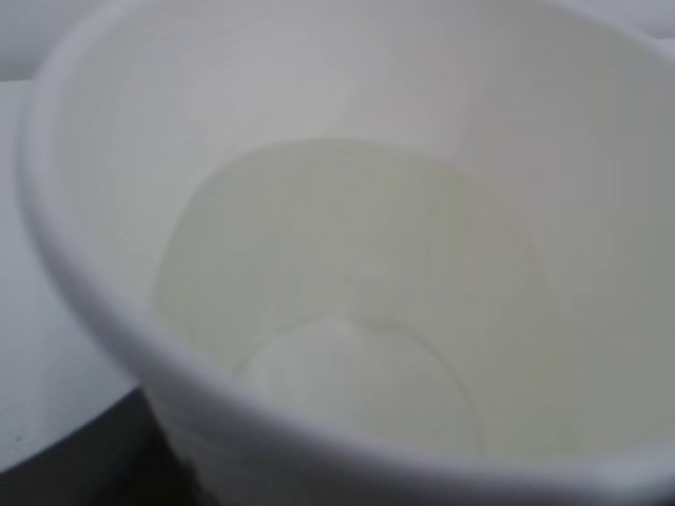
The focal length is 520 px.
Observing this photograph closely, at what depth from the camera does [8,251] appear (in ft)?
0.616

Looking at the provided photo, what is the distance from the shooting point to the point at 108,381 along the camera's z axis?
0.520ft

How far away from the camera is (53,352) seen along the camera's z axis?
162 millimetres

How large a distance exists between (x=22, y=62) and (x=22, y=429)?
219 mm

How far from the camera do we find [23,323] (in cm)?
16.8

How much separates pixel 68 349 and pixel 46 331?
10mm

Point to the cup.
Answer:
(369, 127)

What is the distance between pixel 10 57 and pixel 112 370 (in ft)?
0.687

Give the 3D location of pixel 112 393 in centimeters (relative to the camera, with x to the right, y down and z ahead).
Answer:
(-6.7, 4.7, 15.6)

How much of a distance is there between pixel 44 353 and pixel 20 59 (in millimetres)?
196

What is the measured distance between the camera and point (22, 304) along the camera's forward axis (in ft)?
0.567

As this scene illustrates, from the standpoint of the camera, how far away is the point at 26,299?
0.571 feet

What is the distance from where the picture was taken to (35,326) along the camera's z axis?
0.168 m

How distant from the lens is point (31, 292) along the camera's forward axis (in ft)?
0.579

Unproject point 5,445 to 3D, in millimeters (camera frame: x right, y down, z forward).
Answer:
(-89, 56, 140)
